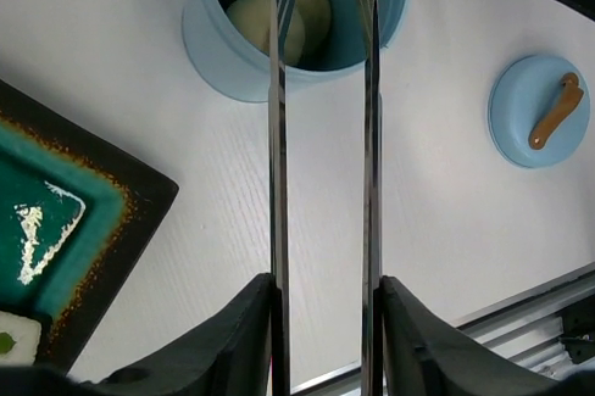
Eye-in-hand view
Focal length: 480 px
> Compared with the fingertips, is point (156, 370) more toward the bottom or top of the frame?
bottom
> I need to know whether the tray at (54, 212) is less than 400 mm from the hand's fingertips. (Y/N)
Y
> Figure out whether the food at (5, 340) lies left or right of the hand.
left
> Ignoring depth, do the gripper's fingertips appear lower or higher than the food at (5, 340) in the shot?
higher
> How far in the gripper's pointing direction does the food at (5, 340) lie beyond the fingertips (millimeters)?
58 mm
